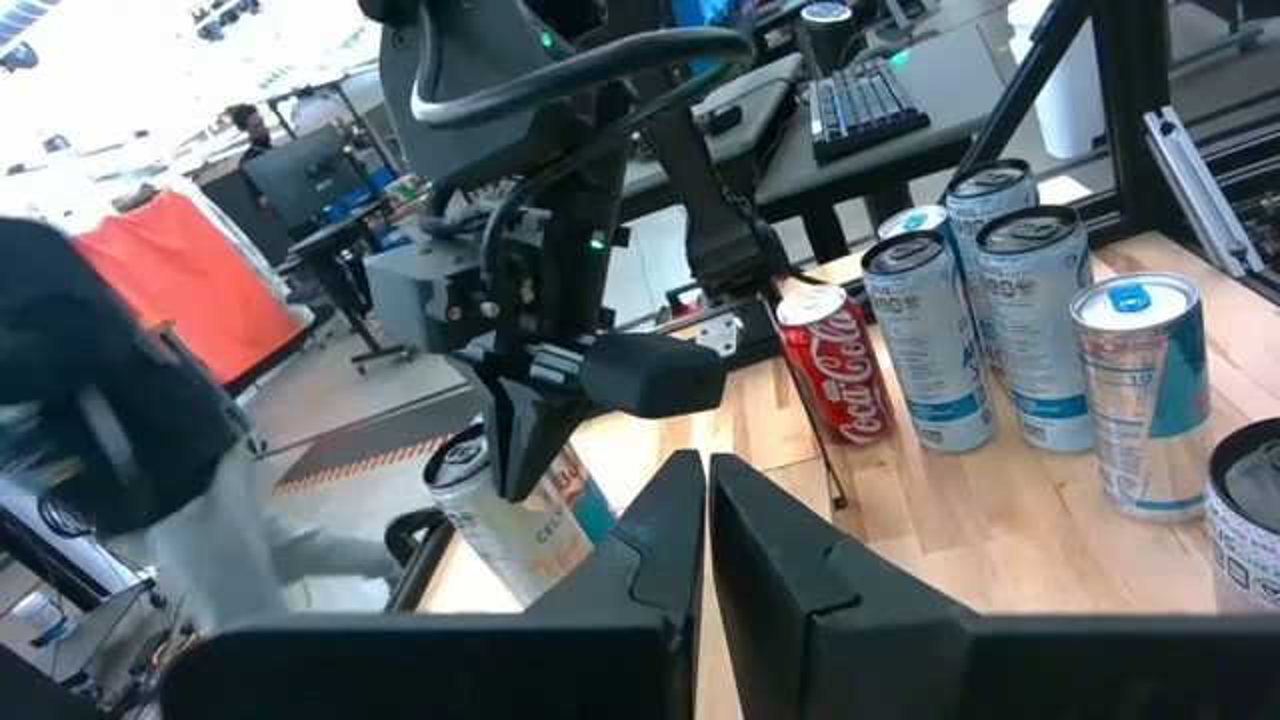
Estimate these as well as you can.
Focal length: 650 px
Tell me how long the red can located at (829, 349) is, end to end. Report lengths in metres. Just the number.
0.13

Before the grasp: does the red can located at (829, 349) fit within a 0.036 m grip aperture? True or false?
false

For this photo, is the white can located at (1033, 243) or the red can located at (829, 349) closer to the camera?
white can

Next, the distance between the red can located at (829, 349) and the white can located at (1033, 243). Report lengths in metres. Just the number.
0.15

